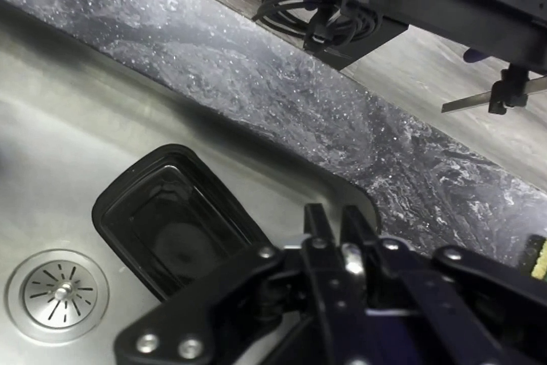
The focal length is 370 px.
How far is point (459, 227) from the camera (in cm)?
38.3
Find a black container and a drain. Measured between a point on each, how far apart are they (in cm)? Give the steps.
Black container: at (173, 223), depth ≈ 44.8 cm
Drain: at (56, 290), depth ≈ 46.8 cm
Offset across the image ≈ 17.5 cm
Depth offset = 46.8 - 44.8 = 2.0 cm
Distance = √(offset across the image² + depth offset²) = √(17.5² + 2.0²) = 17.6 cm
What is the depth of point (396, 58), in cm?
131.5
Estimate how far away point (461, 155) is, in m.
0.378
